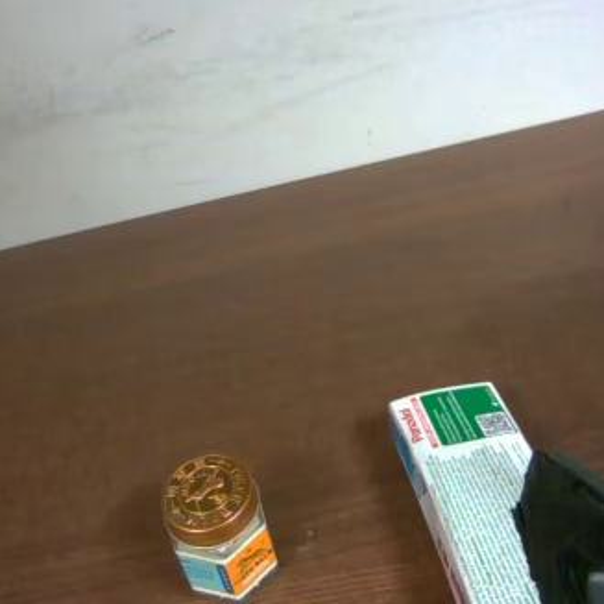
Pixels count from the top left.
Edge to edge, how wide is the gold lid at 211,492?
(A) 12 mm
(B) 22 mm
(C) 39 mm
(C)

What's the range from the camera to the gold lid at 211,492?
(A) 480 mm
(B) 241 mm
(B)

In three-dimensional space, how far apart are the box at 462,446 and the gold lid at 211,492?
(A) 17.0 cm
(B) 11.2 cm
(B)

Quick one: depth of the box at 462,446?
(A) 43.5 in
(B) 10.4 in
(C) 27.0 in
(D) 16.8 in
(B)

